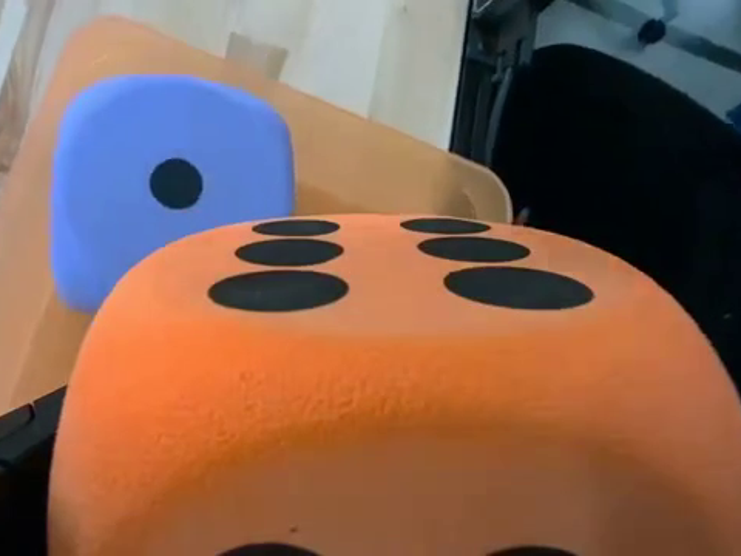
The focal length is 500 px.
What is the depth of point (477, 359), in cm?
6.1
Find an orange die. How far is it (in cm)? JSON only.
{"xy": [406, 385], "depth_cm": 6.0}
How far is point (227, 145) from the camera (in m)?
0.181
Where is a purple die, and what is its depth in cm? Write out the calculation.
Position in the image: (173, 184)
Opposite edges: (53, 218), (272, 109)
Apparent size = sqrt((272 - 53)^2 + (218 - 109)^2) = 245 px
Physical size: about 8.6 cm
Distance = focal length * physical size / apparent size = 500 * 8.6 / 245 = 17.6 cm
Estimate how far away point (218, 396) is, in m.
0.061
